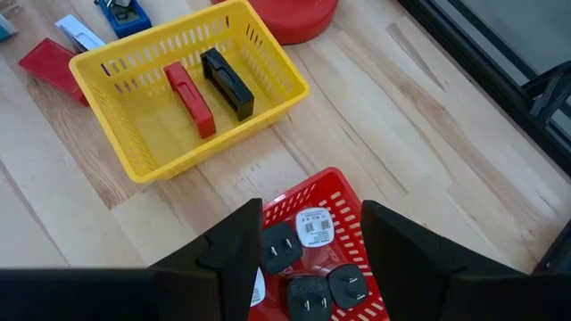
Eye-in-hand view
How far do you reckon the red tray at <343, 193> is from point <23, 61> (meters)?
Close to 0.295 meters.
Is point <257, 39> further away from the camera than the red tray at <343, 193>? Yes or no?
yes
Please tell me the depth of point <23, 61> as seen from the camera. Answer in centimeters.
It's 24.9 centimeters away.
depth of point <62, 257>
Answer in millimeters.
Maybe 224 millimeters.
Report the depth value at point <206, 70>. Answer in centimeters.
Maybe 27.5 centimeters.
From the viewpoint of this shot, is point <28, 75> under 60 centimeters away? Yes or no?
yes
